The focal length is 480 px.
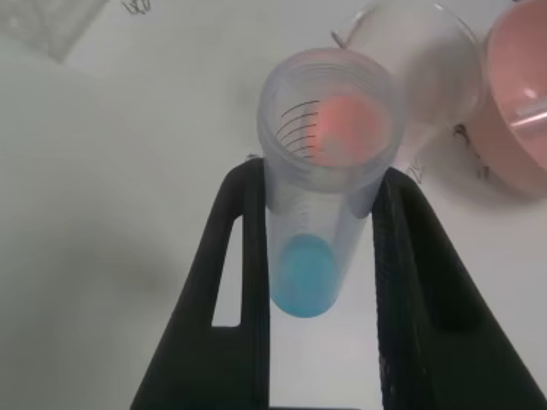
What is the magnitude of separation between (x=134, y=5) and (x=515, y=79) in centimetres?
29.5

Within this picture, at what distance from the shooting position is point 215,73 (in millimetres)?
334

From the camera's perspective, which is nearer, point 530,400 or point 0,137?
point 530,400

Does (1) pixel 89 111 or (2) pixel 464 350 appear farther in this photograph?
(1) pixel 89 111

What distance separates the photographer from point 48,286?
0.273 m

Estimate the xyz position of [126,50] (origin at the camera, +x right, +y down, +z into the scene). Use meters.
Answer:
(-0.101, -0.106, 0.325)

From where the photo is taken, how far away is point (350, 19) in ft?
1.229

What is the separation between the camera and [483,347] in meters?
0.076

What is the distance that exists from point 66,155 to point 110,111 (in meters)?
0.040

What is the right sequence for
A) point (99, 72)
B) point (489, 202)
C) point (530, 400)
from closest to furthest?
point (530, 400)
point (99, 72)
point (489, 202)

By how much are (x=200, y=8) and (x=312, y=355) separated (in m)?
0.256

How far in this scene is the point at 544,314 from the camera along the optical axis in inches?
13.28

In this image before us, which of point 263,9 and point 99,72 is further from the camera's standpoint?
point 263,9

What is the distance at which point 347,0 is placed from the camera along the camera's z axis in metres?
0.380

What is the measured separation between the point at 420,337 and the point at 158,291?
0.750 feet

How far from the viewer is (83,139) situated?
0.989ft

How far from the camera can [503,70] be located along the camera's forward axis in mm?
364

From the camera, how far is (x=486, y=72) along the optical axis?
0.951 ft

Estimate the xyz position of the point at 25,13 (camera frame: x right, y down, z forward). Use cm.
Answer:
(-16.5, -12.7, 31.3)

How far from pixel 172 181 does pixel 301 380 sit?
5.80 inches

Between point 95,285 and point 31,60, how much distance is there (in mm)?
155

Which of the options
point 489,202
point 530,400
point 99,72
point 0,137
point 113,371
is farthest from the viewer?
point 489,202

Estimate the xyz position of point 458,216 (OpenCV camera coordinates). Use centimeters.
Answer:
(13.5, 0.8, 34.4)
